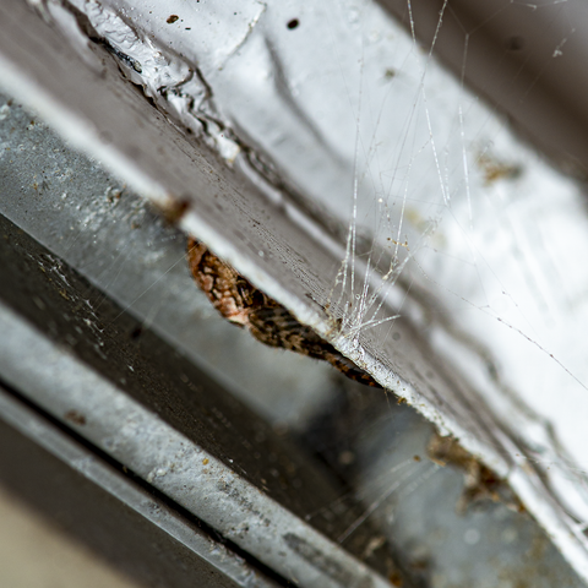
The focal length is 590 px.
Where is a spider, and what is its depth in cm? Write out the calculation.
Pixel: (261, 312)
Edge pixels: (188, 259), (379, 386)
Size in the image = sqrt((379 - 188)**2 + (386 - 259)**2) = 229 px
True size ~ 1.6 cm
Depth = focal length * true size / size in the image = 590 * 1.6 / 229 = 4.1 cm
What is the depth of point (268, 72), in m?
0.042
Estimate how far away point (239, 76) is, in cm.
4.2
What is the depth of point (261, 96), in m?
0.043
